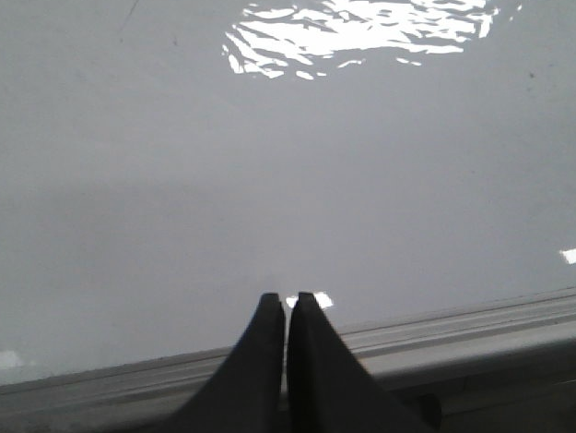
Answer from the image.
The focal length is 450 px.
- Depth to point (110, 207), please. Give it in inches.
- approx. 6.3 inches
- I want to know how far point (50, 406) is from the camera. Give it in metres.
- approx. 0.143 metres
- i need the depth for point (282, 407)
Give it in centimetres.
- approx. 10.5 centimetres
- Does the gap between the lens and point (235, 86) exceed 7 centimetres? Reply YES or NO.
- YES
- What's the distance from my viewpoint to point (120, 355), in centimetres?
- approx. 15.6 centimetres
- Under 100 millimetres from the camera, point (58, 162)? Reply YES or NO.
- NO
